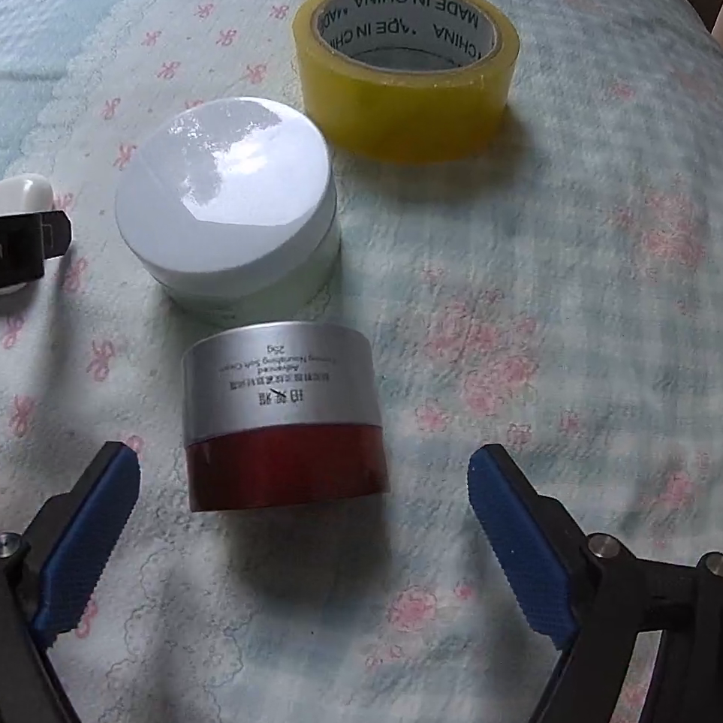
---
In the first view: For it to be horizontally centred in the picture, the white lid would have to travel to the right.
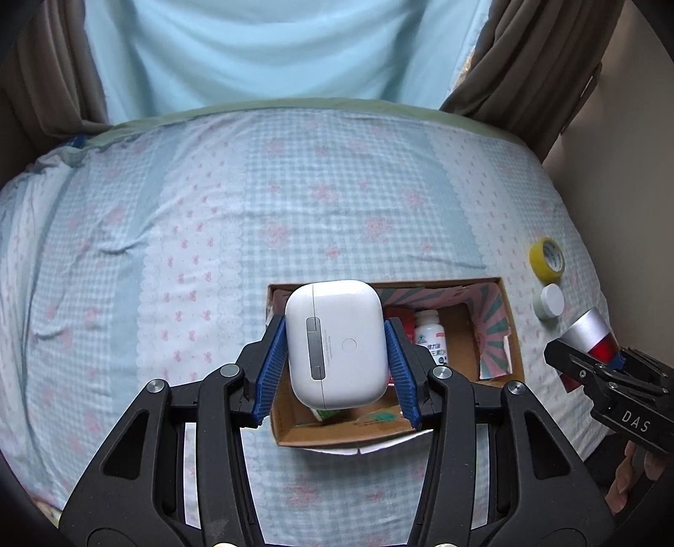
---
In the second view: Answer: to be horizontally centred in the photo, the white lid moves left.
